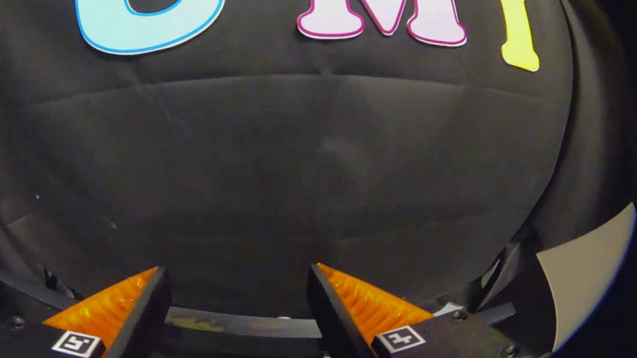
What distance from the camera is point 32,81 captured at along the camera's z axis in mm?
297

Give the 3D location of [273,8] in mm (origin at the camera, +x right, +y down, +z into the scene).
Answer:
(-51, -312, 368)

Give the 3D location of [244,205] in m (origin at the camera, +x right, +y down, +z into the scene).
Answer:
(-0.143, 0.060, 0.535)

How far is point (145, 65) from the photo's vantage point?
36.2cm

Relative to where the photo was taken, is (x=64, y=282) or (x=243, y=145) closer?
(x=243, y=145)

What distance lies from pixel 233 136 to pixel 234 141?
1.1 centimetres

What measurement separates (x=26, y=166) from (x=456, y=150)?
98.9 centimetres

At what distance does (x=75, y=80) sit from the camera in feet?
1.089

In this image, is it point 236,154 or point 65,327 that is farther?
point 236,154

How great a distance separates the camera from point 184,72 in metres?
0.387

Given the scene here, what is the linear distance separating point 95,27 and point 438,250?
3.253 feet

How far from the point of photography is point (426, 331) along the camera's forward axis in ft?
0.269

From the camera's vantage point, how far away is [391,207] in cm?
61.4

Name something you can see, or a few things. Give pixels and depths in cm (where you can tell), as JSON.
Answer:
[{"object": "dark raised panel", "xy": [241, 343]}, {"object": "black cloth wall", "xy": [241, 171], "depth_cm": 49.8}]

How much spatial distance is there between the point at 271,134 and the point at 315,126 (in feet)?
0.264

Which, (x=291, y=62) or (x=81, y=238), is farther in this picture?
(x=81, y=238)

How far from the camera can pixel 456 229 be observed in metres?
0.704

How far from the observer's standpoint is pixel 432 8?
0.411 metres
